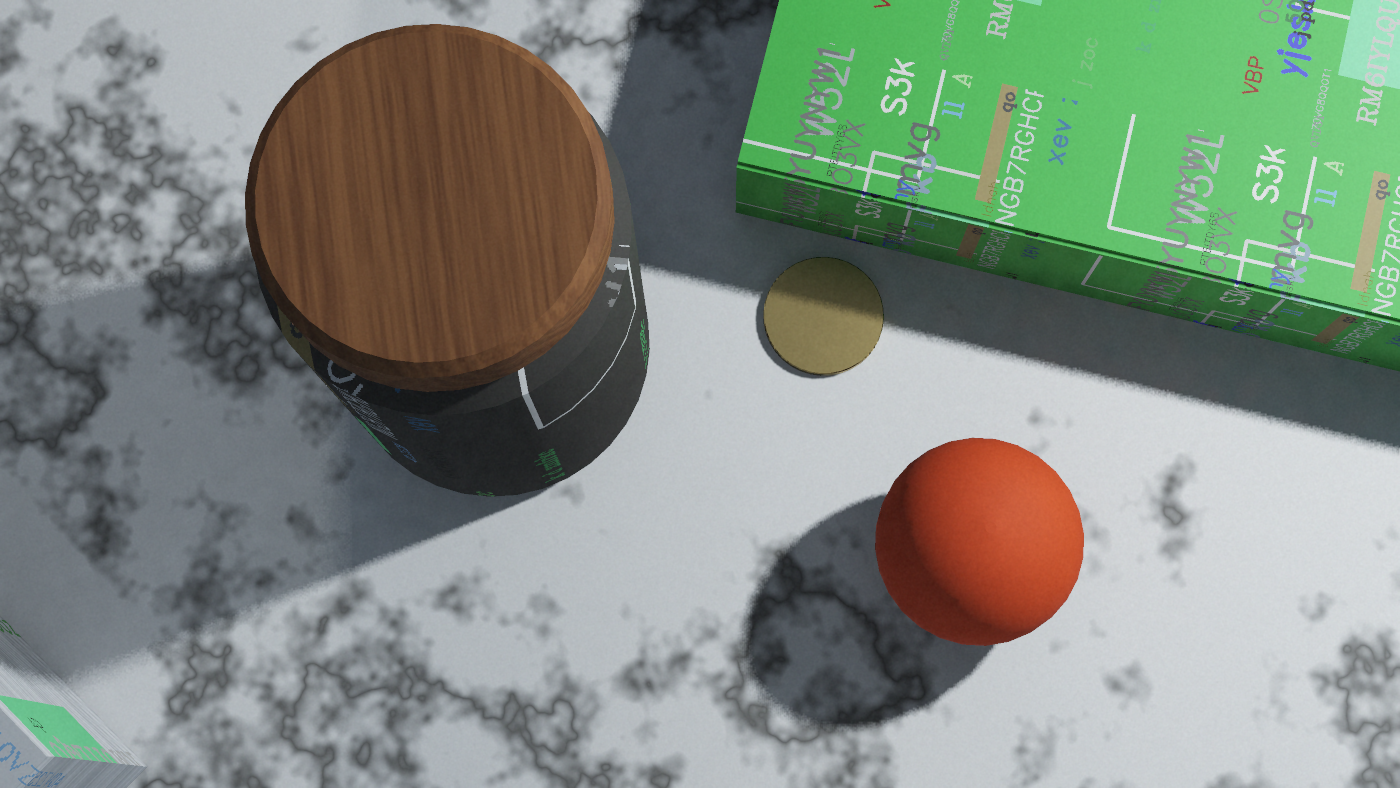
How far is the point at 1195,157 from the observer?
17.10 inches

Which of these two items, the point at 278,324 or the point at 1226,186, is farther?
the point at 1226,186

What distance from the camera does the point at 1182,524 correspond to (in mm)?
454

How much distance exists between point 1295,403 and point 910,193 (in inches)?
3.69

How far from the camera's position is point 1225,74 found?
0.437 m

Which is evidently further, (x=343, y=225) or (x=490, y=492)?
(x=490, y=492)

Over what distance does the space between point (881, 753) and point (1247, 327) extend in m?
0.113

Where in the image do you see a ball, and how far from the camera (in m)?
[979,541], 0.414 m

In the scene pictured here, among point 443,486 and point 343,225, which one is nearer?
point 343,225

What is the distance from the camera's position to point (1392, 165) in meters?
0.434

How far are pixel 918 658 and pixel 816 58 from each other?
120mm

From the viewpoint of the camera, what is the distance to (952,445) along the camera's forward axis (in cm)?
43.0

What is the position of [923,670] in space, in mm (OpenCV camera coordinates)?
(44, 55, 449)

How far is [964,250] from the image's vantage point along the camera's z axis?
45.3cm

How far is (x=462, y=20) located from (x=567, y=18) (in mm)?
22

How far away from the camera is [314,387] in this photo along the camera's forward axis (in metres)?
0.462

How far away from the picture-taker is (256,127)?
1.550 ft

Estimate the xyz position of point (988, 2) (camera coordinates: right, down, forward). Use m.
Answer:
(0.056, -0.076, 0.441)
